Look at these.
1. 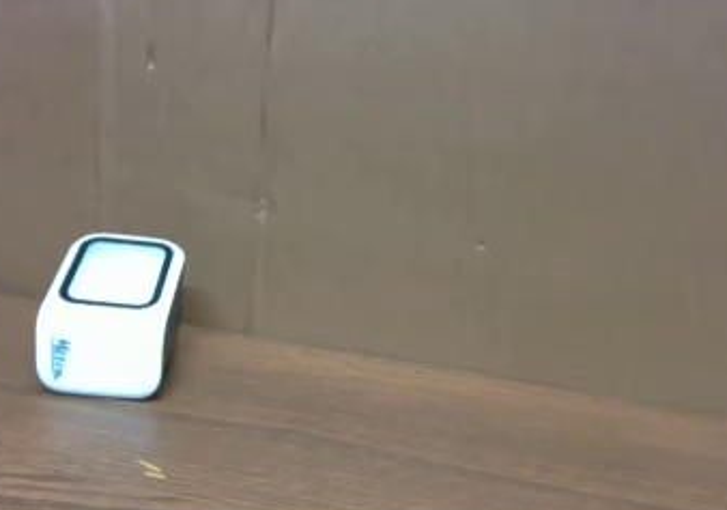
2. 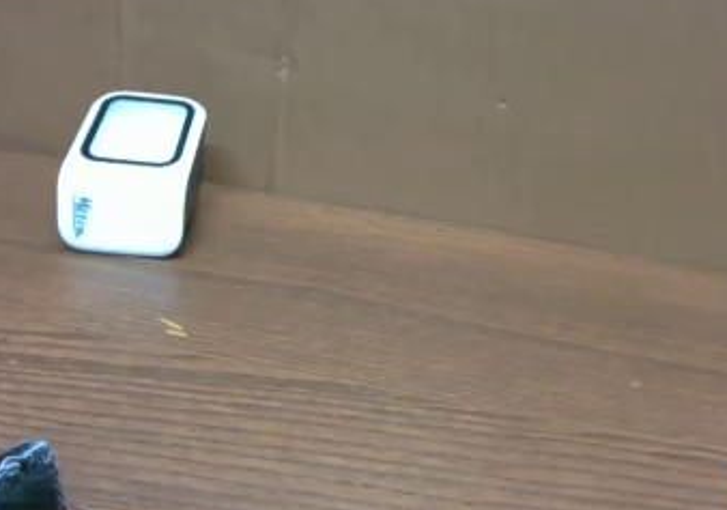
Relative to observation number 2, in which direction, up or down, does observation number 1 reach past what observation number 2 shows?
up
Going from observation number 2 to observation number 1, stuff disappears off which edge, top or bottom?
bottom
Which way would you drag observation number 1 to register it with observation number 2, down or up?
up
